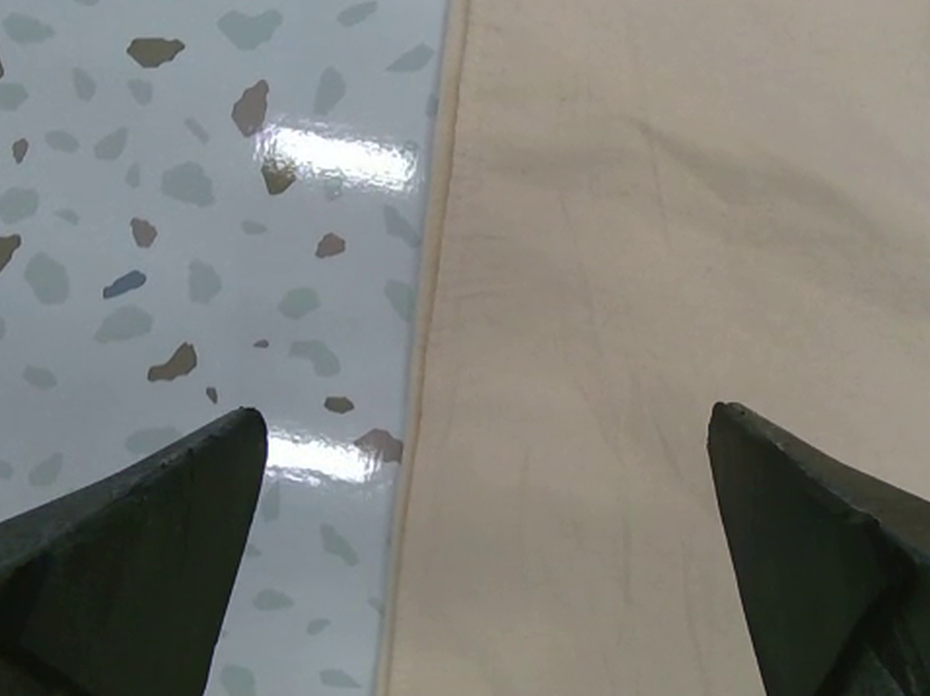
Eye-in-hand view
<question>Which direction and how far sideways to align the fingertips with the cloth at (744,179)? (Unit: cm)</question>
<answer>Estimate: 8.9 cm right.</answer>
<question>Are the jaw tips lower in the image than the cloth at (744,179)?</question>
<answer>Yes.</answer>
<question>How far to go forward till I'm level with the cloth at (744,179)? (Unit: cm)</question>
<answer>Something like 14.0 cm.</answer>
